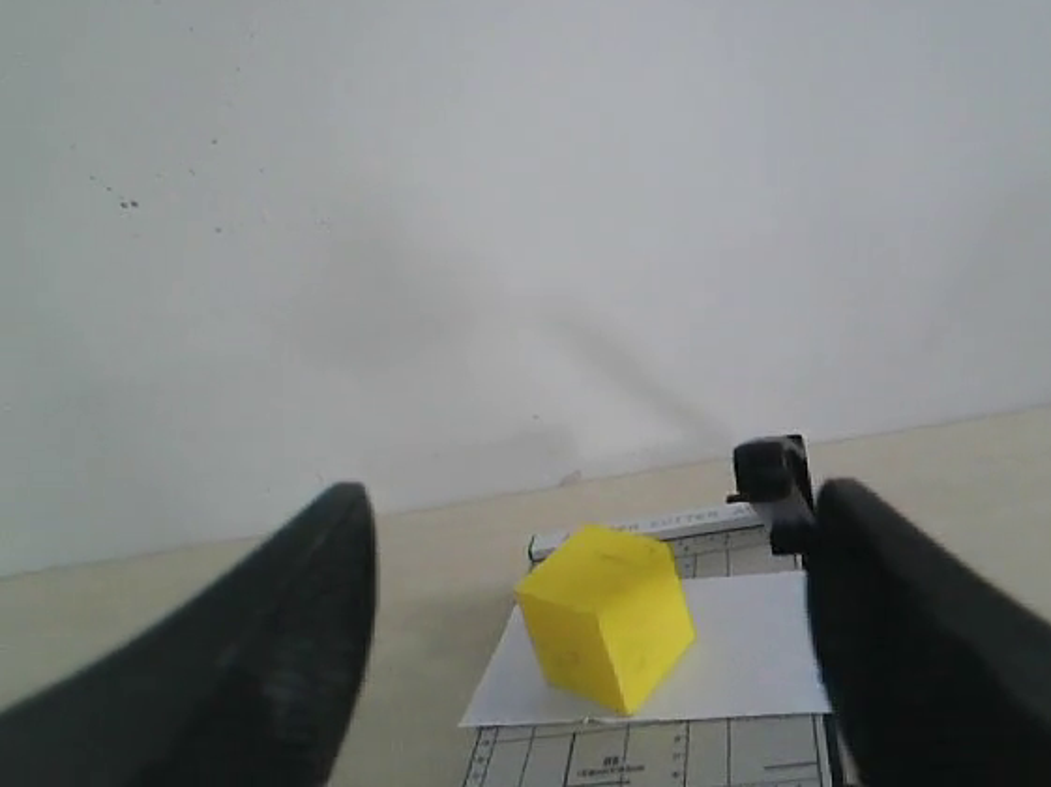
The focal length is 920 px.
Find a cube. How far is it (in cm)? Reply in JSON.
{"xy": [606, 613], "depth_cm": 45.2}
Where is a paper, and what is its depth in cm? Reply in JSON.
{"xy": [746, 666], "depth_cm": 47.7}
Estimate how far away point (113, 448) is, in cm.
84.6
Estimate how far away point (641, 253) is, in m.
0.70
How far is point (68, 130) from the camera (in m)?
0.73
